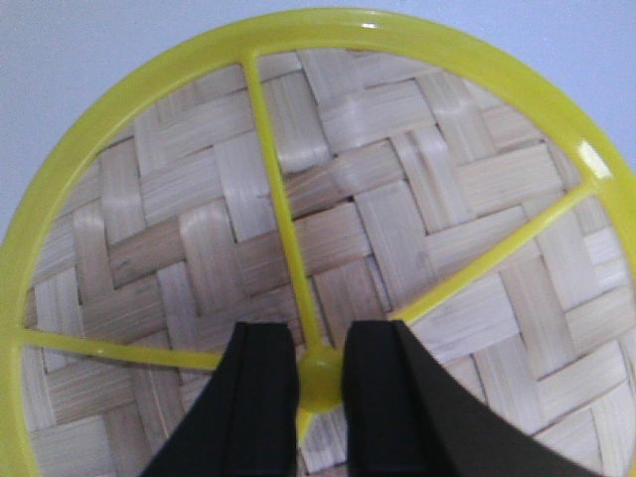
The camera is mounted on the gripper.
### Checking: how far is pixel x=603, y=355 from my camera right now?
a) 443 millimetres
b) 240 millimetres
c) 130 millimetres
c

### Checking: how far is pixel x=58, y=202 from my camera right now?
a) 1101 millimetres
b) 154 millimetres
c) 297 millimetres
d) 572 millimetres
b

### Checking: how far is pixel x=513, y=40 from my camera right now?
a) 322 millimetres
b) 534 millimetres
a

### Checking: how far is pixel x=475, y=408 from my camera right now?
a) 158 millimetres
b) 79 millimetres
b

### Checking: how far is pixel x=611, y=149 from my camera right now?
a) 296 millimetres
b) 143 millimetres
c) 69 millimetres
b

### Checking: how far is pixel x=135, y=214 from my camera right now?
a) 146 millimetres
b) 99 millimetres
a

